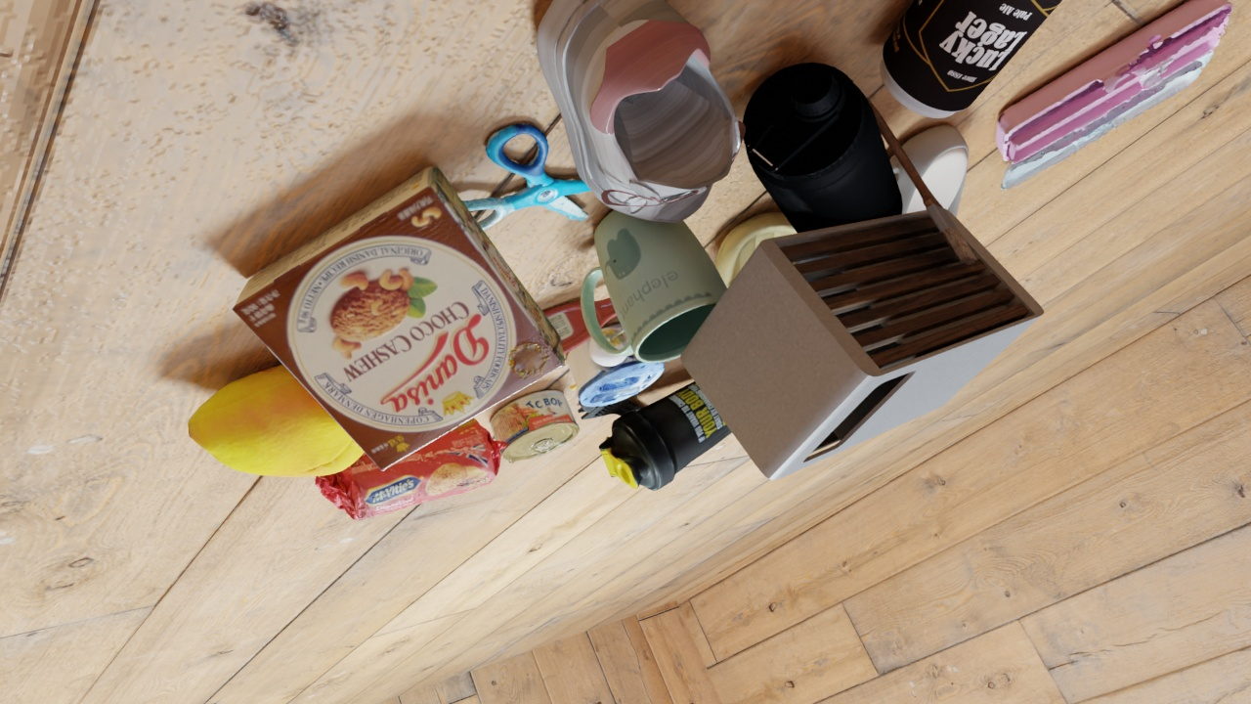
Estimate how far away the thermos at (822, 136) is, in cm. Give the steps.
Edges: (789, 66), (841, 224)
Real size across the view ≈ 11.8 cm
Size in the image = √((841 - 789)² + (224 - 66)²) = 166 px
Focal length ≈ 900 px
Distance from the camera = focal length × real size / size in the image = 900 × 11.8 / 166 = 64.0 cm
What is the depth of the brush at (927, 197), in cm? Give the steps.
Edges: (871, 103), (974, 262)
Real size across the view ≈ 13.8 cm
Size in the image = √((974 - 871)² + (262 - 103)²) = 189 px
Distance from the camera = focal length × real size / size in the image = 900 × 13.8 / 189 = 65.7 cm
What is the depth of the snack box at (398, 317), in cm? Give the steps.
Edges: (306, 391), (501, 254)
Real size across the view ≈ 14.9 cm
Size in the image = √((501 - 306)² + (391 - 254)²) = 238 px
Distance from the camera = focal length × real size / size in the image = 900 × 14.9 / 238 = 56.3 cm
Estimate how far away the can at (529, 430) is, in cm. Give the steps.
Edges: (495, 440), (570, 407)
Real size across the view ≈ 8.6 cm
Size in the image = √((570 - 495)² + (440 - 407)²) = 82 px
Distance from the camera = focal length × real size / size in the image = 900 × 8.6 / 82 = 94.4 cm
